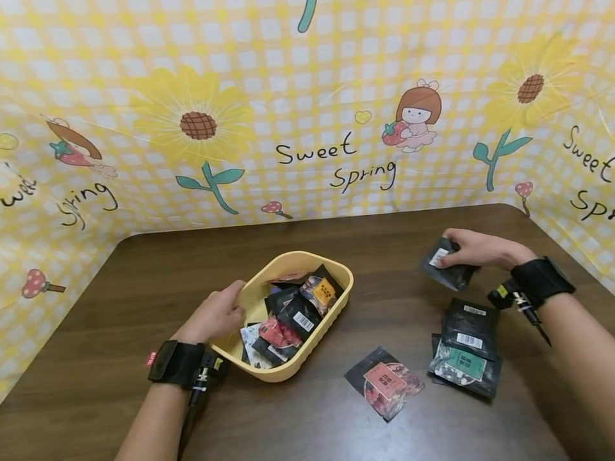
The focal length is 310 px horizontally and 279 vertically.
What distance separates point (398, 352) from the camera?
0.479 metres

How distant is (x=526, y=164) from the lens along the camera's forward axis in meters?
0.683

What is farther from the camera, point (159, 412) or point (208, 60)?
point (208, 60)

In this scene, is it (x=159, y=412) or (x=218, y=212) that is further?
(x=218, y=212)

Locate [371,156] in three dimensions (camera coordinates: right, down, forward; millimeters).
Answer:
(137, -177, 657)

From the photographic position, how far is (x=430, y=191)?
2.462ft

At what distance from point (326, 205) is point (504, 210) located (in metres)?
0.464

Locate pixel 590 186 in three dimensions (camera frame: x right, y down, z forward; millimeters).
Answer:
(505, -88, 519)

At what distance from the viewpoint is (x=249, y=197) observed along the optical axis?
28.01 inches

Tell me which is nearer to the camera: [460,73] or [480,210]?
[460,73]

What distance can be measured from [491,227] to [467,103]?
0.316 m

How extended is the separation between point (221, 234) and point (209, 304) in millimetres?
383

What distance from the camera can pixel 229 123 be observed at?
1.800ft

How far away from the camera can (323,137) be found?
60.6 centimetres

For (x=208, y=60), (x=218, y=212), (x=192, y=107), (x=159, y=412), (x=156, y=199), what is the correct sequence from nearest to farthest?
(x=159, y=412), (x=208, y=60), (x=192, y=107), (x=156, y=199), (x=218, y=212)

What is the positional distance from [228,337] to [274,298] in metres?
0.106

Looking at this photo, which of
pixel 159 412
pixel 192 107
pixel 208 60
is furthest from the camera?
pixel 192 107

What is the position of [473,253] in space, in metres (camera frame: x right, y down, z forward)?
(0.246, 0.038, 0.445)

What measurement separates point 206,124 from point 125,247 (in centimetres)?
44.3

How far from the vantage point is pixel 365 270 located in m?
0.628

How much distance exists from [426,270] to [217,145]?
0.449m

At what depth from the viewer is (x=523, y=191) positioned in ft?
2.370

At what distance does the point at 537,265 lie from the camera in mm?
370
